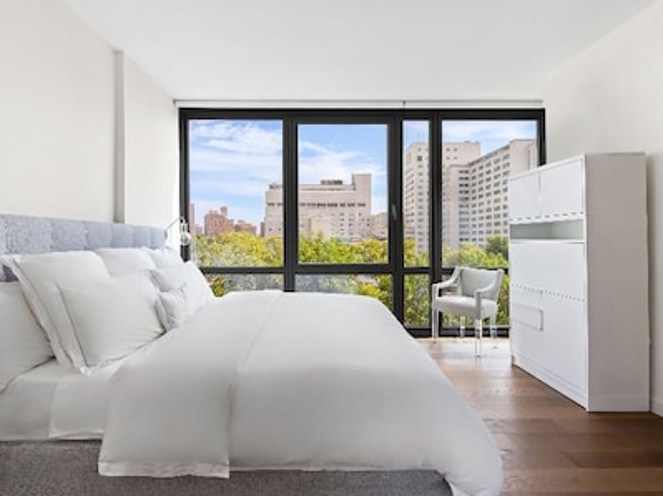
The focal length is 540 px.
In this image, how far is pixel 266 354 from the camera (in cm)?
216

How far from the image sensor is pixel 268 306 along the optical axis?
335cm

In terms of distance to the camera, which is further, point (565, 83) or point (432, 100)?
point (432, 100)

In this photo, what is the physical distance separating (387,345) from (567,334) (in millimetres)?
2049

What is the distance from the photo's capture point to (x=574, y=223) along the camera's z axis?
382cm

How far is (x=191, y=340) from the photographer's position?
2.32 metres

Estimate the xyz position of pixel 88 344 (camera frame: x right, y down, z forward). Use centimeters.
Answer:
(-95, 38, 208)

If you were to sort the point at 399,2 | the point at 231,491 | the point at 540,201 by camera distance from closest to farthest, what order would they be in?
the point at 231,491
the point at 399,2
the point at 540,201

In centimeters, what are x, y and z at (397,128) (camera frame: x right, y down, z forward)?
(71, -129, 588)

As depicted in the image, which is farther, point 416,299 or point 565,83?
point 416,299

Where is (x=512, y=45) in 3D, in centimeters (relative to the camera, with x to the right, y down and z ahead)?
(135, -152, 412)

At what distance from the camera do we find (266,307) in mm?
3285

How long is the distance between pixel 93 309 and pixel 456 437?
1.48m

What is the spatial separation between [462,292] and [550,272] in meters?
1.57

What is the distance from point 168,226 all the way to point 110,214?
3.89 ft

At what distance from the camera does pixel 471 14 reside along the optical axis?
3.51 m

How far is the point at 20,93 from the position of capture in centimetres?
274

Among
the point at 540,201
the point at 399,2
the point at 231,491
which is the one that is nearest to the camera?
the point at 231,491

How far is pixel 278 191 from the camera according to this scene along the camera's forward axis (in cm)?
588

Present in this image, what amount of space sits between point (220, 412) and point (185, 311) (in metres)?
1.12

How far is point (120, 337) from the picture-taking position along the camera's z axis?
2.22 m

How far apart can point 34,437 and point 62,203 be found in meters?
1.71

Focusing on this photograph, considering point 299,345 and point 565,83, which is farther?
point 565,83
